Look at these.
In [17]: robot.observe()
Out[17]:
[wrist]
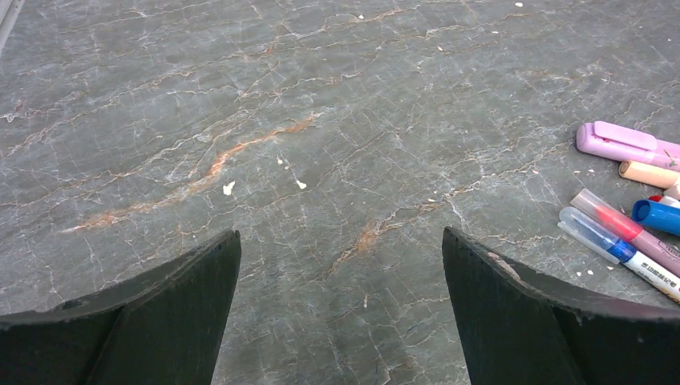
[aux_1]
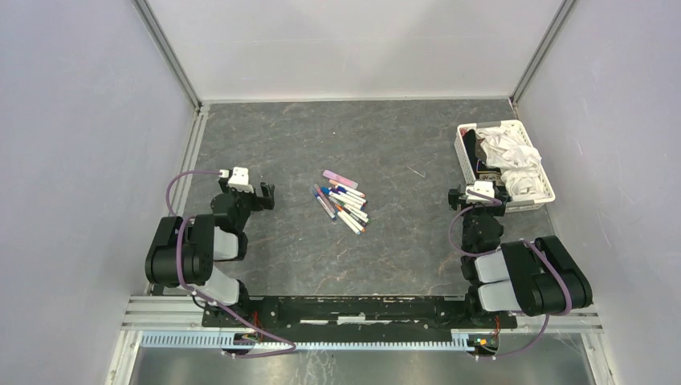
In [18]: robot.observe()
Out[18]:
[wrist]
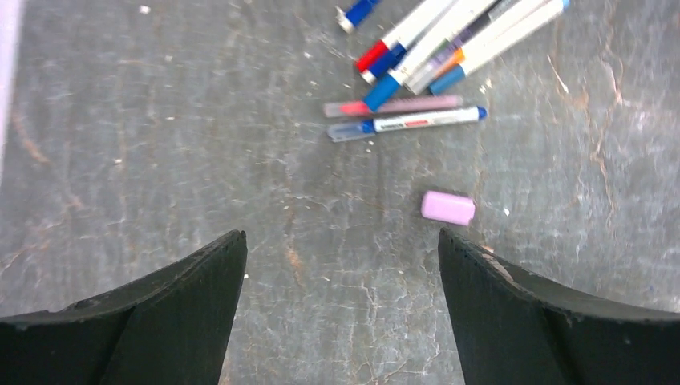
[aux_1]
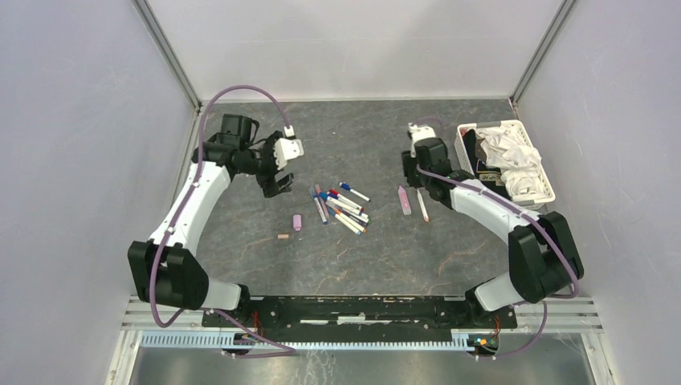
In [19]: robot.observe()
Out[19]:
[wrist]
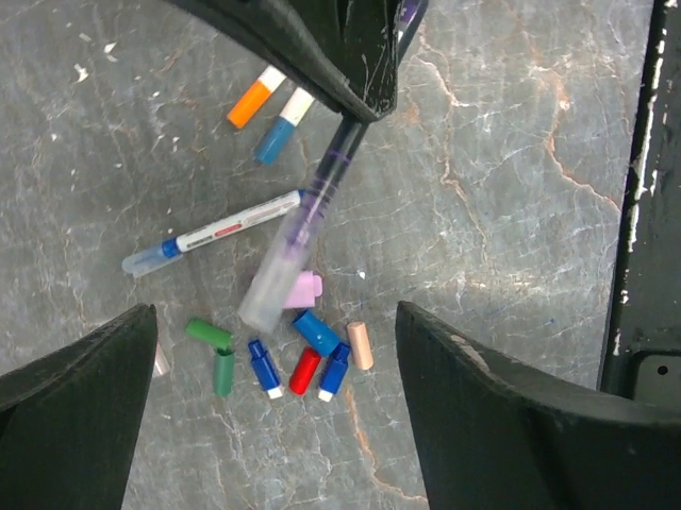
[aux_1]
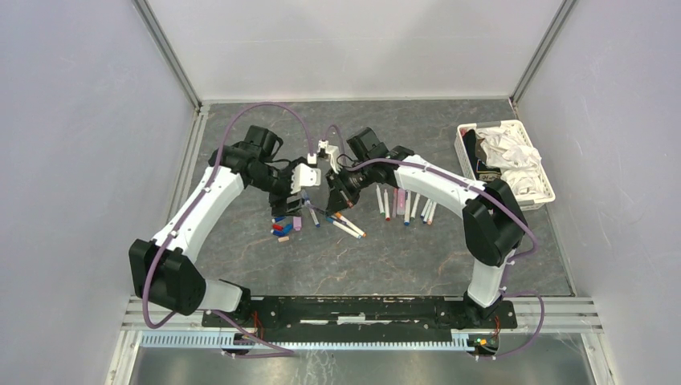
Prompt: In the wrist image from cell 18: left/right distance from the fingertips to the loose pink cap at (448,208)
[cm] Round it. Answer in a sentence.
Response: Compared with the fingertips, the loose pink cap at (448,208) sits off to the side by 9 cm to the right.

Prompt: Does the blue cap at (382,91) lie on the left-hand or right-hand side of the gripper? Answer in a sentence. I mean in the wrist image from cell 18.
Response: Measured against the claw, the blue cap at (382,91) lies right.

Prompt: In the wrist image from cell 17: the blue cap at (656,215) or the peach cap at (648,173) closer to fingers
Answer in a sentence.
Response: The fingertips lie closer to one of the blue cap at (656,215) and the peach cap at (648,173): the blue cap.

